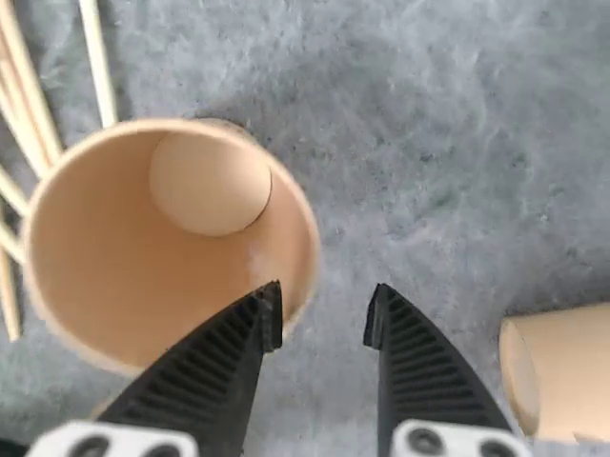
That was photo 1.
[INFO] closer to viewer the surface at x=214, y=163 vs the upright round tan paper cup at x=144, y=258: The upright round tan paper cup at x=144, y=258
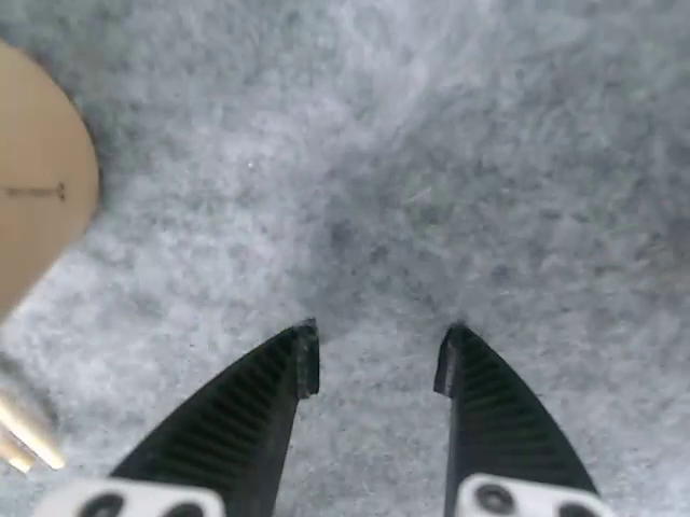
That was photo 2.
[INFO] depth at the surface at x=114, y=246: 11.4 cm
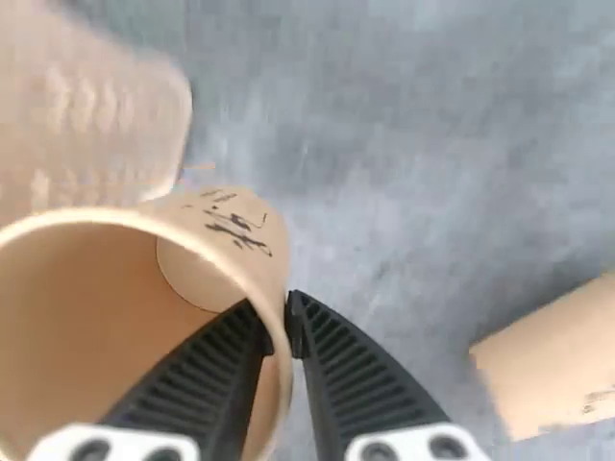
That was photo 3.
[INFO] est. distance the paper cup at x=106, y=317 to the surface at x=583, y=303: 22.0 cm
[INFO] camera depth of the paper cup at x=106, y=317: 15.6 cm
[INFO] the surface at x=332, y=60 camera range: 22.7 cm
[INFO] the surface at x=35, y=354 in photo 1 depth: 22.2 cm
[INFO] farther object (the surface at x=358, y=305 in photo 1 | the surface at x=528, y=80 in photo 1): The surface at x=358, y=305 in photo 1
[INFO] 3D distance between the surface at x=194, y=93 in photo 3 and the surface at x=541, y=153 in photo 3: 19.1 cm
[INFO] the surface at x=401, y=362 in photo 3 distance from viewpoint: 26.6 cm
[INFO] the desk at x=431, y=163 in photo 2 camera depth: 10.3 cm
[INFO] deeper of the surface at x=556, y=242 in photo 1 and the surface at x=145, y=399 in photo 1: The surface at x=556, y=242 in photo 1
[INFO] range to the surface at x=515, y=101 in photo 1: 18.8 cm
